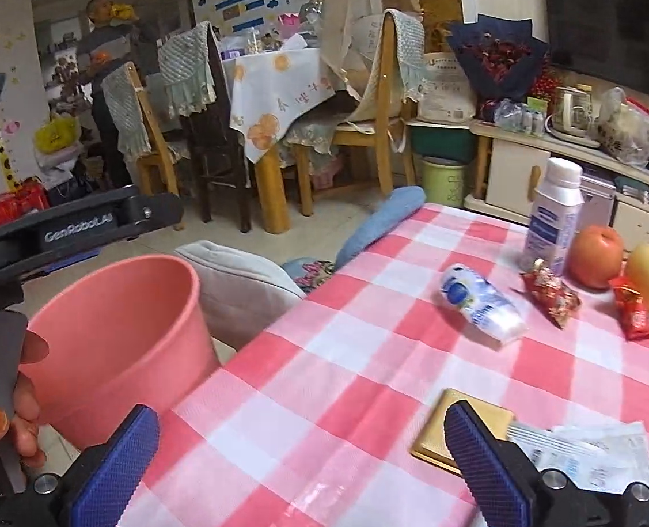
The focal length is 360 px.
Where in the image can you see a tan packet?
[436, 434]

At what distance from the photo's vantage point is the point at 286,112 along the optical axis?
4.273 feet

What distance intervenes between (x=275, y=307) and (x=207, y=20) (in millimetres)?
2726

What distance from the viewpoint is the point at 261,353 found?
29.2 cm

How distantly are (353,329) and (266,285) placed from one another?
11.6cm

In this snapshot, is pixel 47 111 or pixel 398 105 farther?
pixel 47 111

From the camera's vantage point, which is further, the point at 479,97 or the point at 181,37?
the point at 479,97

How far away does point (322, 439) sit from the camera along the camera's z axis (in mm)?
216

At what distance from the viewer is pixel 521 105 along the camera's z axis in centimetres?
116.0

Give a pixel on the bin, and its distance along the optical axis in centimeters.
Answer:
(129, 330), 36.7 centimeters

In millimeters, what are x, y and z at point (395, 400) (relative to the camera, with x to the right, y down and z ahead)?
(53, 98, 239)

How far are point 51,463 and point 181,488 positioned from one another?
80.8 centimetres

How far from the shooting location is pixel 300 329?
31.7 cm

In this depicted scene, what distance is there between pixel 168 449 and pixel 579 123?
1586mm

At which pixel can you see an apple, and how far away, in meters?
[596,257], 0.312 meters

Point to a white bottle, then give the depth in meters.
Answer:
(552, 215), 0.316 meters

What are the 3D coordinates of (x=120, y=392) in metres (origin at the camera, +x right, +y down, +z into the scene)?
(-0.141, 0.086, 0.203)

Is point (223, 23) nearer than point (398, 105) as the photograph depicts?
No

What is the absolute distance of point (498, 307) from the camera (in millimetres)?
279

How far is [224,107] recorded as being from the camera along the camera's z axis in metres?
1.21

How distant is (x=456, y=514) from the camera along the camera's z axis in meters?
0.16

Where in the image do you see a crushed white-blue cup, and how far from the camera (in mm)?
(480,303), 289 mm
